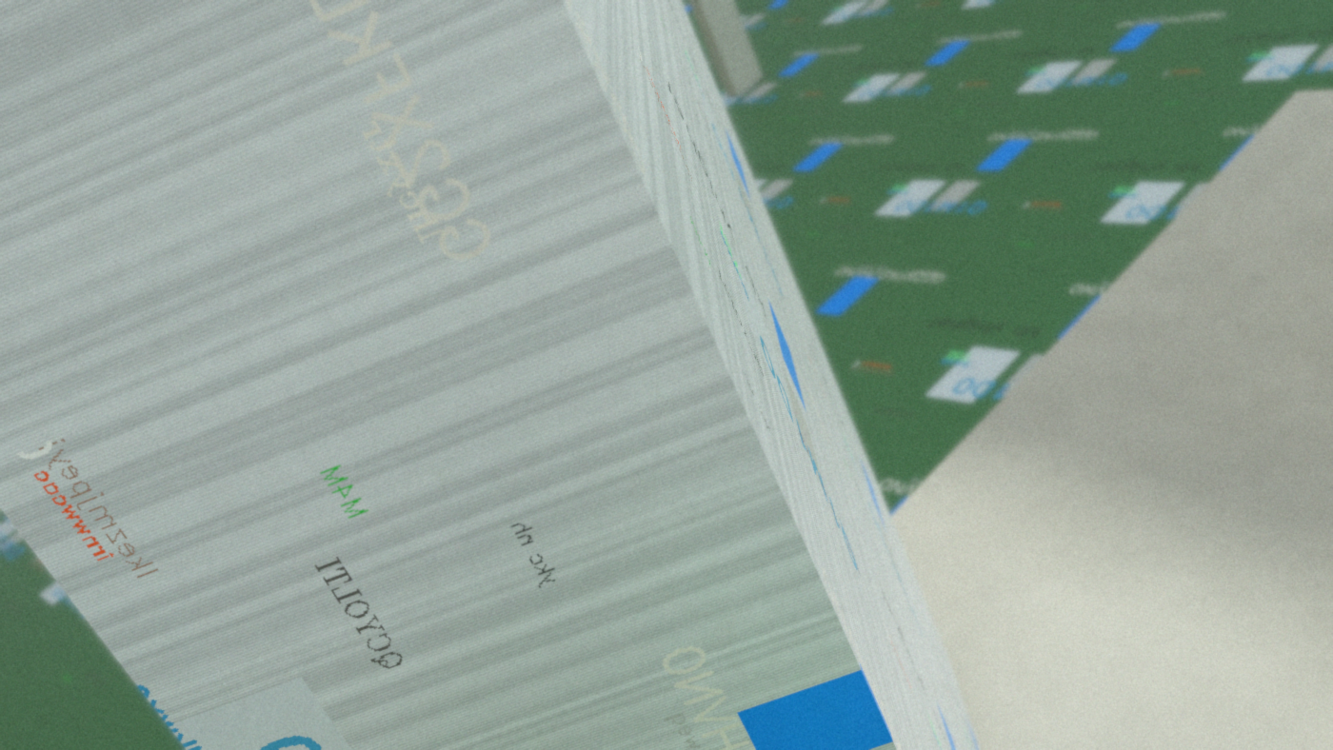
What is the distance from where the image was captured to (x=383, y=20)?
0.300 feet

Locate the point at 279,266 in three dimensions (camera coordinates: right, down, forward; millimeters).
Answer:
(-28, -8, 99)

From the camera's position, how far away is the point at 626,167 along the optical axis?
3.81 inches

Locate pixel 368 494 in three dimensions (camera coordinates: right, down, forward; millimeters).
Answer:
(-23, 9, 108)

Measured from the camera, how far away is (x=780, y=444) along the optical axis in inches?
4.87

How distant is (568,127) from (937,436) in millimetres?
1483

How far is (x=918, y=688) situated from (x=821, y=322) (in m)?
1.710

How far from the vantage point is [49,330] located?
0.101 m

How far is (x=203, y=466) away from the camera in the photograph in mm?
107

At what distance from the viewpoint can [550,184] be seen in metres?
0.097

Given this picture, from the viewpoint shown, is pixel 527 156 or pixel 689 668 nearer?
pixel 527 156

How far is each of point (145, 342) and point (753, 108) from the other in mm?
2729

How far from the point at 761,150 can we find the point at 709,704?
2.470 meters

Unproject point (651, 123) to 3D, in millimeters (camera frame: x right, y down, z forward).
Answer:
(-1, -22, 120)

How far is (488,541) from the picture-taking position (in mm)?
111

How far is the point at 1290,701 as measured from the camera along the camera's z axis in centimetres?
30.8

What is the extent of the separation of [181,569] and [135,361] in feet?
0.061

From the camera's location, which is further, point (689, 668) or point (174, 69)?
point (689, 668)

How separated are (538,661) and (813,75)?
2.765 m

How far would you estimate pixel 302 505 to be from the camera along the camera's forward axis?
109mm
